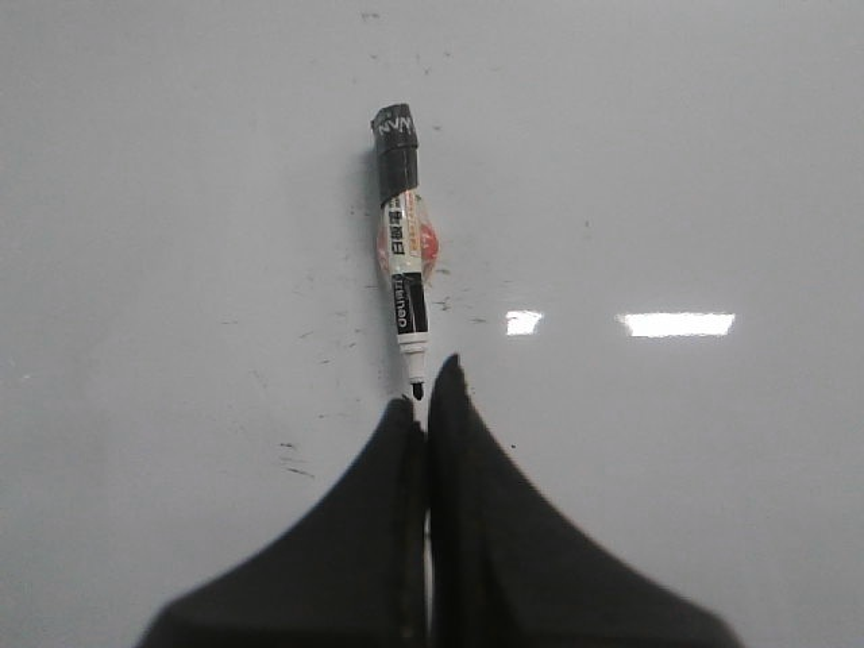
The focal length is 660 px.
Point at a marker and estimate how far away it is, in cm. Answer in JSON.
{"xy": [394, 131], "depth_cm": 29.8}
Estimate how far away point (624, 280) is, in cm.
33.4
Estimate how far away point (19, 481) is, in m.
0.34
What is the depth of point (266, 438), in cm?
33.8
